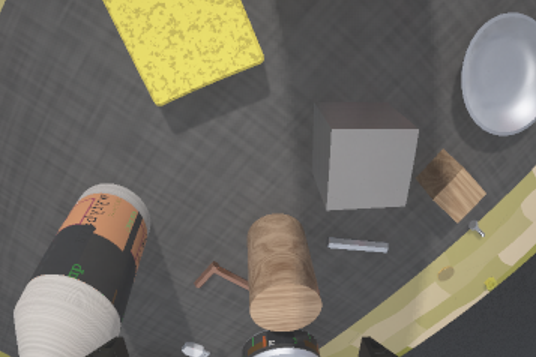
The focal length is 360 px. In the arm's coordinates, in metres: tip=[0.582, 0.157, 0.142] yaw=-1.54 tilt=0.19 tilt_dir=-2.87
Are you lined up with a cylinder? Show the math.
Cylinder: at (281, 275)
Where the gripper would land: (239, 184)
Error right in the image: about 0.026 m
Error up in the image: about -0.029 m
Image right, in the arm's axes = (cos(yaw), sin(yaw)) = (cos(-1.54), sin(-1.54)) = (0.031, -1.000)
Image up, in the arm's axes = (-sin(yaw), cos(yaw)) = (1.000, 0.031)
Move = error right * image right + error up * image up = 0.026 * (0.031, -1.000) + (-0.029) * (1.000, 0.031) = (-0.028, -0.027) m
Target = tip + move = (0.582, 0.157) + (-0.028, -0.027) = (0.554, 0.130) m
Distance to move = sqrt((-0.028)^2 + (-0.027)^2) = 0.039 m
Lined up (within 0.02 m)? 0.039 >= 0.02, so no
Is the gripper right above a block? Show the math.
Block: at (451, 186)
Where the gripper would land: (239, 184)
Error right in the image: about 0.155 m
Error up in the image: about 0.013 m
Image right, in the arm's axes = (cos(yaw), sin(yaw)) = (cos(-1.54), sin(-1.54)) = (0.031, -1.000)
Image up, in the arm's axes = (-sin(yaw), cos(yaw)) = (1.000, 0.031)
Move = error right * image right + error up * image up = 0.155 * (0.031, -1.000) + 0.013 * (1.000, 0.031) = (0.018, -0.155) m
Target = tip + move = (0.582, 0.157) + (0.018, -0.155) = (0.600, 0.002) m
Distance to move = sqrt(0.018^2 + (-0.155)^2) = 0.156 m
Lined up (within 0.02 m)? 0.156 >= 0.02, so no
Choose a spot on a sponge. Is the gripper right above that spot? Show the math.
Sponge: at (173, 2)
Where the gripper would land: (239, 184)
Error right in the image: about -0.033 m
Error up in the image: about 0.134 m
Image right, in the arm's axes = (cos(yaw), sin(yaw)) = (cos(-1.54), sin(-1.54)) = (0.031, -1.000)
Image up, in the arm's axes = (-sin(yaw), cos(yaw)) = (1.000, 0.031)
Move = error right * image right + error up * image up = -0.033 * (0.031, -1.000) + 0.134 * (1.000, 0.031) = (0.133, 0.037) m
Target = tip + move = (0.582, 0.157) + (0.133, 0.037) = (0.715, 0.194) m
Distance to move = sqrt(0.133^2 + 0.037^2) = 0.138 m
Lined up (within 0.02 m)? 0.138 >= 0.02, so no
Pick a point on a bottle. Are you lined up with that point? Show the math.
Bottle: at (80, 285)
Where the gripper would land: (239, 184)
Error right in the image: about -0.088 m
Error up in the image: about 0.002 m
Image right, in the arm's axes = (cos(yaw), sin(yaw)) = (cos(-1.54), sin(-1.54)) = (0.031, -1.000)
Image up, in the arm's axes = (-sin(yaw), cos(yaw)) = (1.000, 0.031)
Move = error right * image right + error up * image up = -0.088 * (0.031, -1.000) + 0.002 * (1.000, 0.031) = (-0.001, 0.088) m
Target = tip + move = (0.582, 0.157) + (-0.001, 0.088) = (0.581, 0.245) m
Distance to move = sqrt((-0.001)^2 + 0.088^2) = 0.088 m
Lined up (within 0.02 m)? 0.088 >= 0.02, so no
